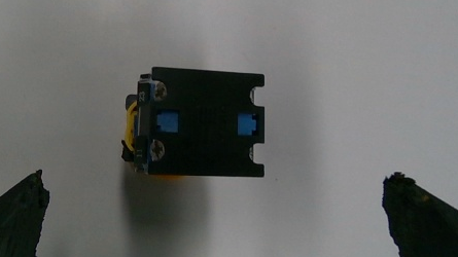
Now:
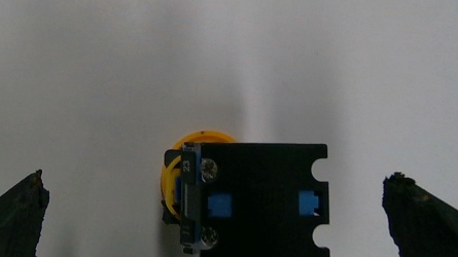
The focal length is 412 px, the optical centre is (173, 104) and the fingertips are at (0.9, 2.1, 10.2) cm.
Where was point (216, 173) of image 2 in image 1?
[166, 95]
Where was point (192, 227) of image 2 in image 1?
[145, 148]
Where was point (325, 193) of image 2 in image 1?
[262, 117]
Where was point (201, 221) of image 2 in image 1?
[150, 135]
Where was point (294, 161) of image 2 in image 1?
[235, 88]
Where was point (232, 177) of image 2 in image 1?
[179, 97]
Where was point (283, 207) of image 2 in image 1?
[224, 126]
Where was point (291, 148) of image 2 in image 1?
[233, 76]
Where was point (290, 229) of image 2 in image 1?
[230, 146]
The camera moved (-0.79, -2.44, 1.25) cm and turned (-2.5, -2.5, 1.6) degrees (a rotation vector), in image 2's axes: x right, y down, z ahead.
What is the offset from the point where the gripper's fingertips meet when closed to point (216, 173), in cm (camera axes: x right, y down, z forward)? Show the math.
In image 1: (166, 95)
Lens distortion: small
Corrected for the turn = (166, 95) rotated by (2.5, 2.5, -1.6) degrees = (183, 77)
Parallax in y = 77 - 173 = -96 px
Pixels from centre = 77 - 104 = -27 px
Depth = (focal length · move down - pixels from centre · move ahead) / parallax = (412 · (-2.44) - (-27) · 1.25) / (-96) = (-1005.28 - (-33.75)) / (-96) = -971.53 / (-96) = 10.1 cm
Right of the camera = (x - centre x) · depth / focal length = (216 - 173) · 10.1 / 412 = 1.1 cm
Down from the camera = (y - centre y) · depth / focal length = (173 - 104) · 10.1 / 412 = 1.7 cm
From the fingertips = (right, down, depth) - fingertips = (1.1, 1.7, 10.1) - (0.9, 2.1, 10.2) = (0.2, -0.4, -0.1) cm
Between the fingers? yes
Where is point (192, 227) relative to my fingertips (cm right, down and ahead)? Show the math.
In image 1: (145, 148)
Lens distortion: small
Corrected for the turn = (145, 148) rotated by (2.5, 2.5, -1.6) degrees = (164, 130)
Parallax in y = 130 - 227 = -97 px
Pixels from centre = 130 - 104 = 26 px
Depth = (focal length · move down - pixels from centre · move ahead) / parallax = (412 · (-2.44) - 26 · 1.25) / (-97) = (-1005.28 - 32.5) / (-97) = -1037.78 / (-97) = 10.7 cm
Right of the camera = (x - centre x) · depth / focal length = (192 - 173) · 10.7 / 412 = 0.5 cm
Down from the camera = (y - centre y) · depth / focal length = (227 - 104) · 10.7 / 412 = 3.2 cm
From the fingertips = (right, down, depth) - fingertips = (0.5, 3.2, 10.7) - (0.9, 2.1, 10.2) = (-0.4, 1.1, 0.5) cm
Between the fingers? maybe
